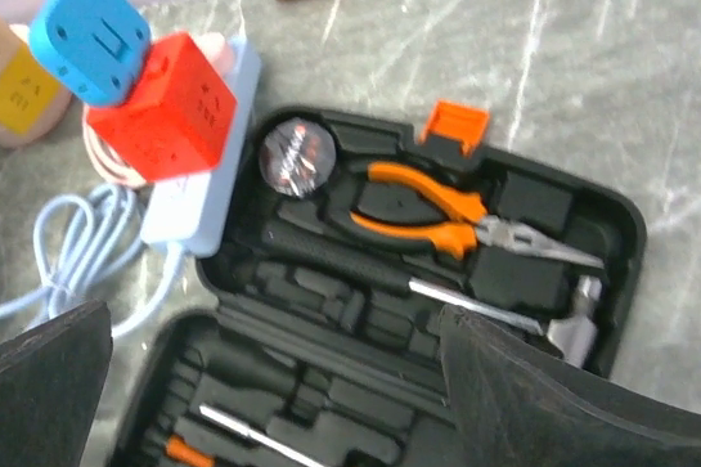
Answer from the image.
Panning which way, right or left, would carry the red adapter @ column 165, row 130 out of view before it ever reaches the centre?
Right
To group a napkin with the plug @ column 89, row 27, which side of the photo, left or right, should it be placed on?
Left
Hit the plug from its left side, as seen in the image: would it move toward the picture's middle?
Yes
